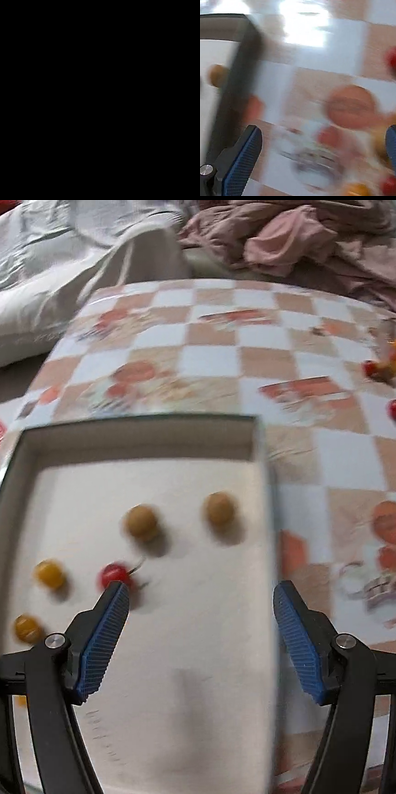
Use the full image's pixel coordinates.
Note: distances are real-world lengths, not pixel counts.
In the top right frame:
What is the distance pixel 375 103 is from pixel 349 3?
11.8 cm

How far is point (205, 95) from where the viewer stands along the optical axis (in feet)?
0.786

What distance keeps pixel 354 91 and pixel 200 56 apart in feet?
0.702

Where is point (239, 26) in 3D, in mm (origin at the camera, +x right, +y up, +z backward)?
(-76, 87, -240)

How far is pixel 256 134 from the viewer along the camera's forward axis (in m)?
0.111

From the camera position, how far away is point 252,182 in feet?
0.651

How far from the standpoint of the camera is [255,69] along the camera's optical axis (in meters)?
0.228

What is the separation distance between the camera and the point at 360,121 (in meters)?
0.179

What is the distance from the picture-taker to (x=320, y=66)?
0.204m

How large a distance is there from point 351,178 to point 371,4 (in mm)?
185

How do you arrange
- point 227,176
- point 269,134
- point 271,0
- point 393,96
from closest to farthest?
point 227,176
point 393,96
point 269,134
point 271,0

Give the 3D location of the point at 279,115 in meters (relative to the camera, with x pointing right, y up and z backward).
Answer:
(-0.019, -0.018, -0.205)

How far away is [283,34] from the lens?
22.8cm

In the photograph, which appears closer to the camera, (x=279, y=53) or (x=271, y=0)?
(x=279, y=53)

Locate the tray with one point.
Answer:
(241,61)

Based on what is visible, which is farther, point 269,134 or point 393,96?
point 269,134

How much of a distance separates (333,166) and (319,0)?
0.612 feet

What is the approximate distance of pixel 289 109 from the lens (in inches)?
8.01
